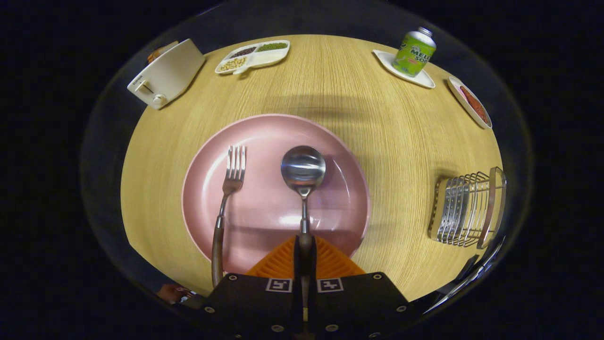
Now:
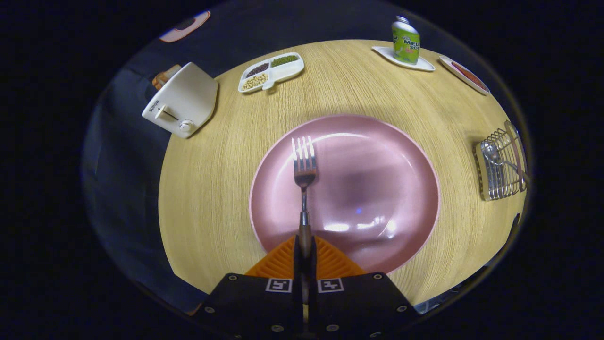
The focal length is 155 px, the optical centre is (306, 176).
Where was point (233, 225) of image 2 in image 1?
[174, 204]
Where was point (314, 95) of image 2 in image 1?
[279, 87]
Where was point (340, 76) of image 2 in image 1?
[318, 72]
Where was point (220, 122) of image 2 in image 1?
[188, 99]
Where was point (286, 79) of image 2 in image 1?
[261, 66]
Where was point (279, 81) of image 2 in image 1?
[254, 68]
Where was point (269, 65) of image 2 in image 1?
[255, 49]
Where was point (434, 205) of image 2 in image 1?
[360, 233]
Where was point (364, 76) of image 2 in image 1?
[343, 77]
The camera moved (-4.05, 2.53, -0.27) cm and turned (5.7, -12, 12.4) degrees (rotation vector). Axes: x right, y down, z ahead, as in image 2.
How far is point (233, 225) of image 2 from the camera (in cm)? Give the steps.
Match in image 1: (174, 204)
Lens distortion: too large to triangulate
Estimated depth ≈ 20.5 cm
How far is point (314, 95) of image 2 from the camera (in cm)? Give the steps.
Match in image 1: (279, 87)
Lens distortion: too large to triangulate
Estimated depth ≈ 22.6 cm
